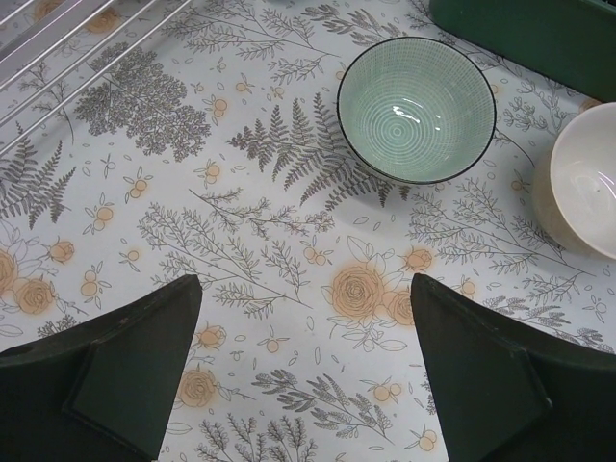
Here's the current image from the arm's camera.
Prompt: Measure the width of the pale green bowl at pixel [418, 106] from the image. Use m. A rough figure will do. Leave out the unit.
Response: 0.11

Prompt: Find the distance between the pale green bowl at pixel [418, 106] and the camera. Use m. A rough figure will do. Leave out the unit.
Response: 0.30

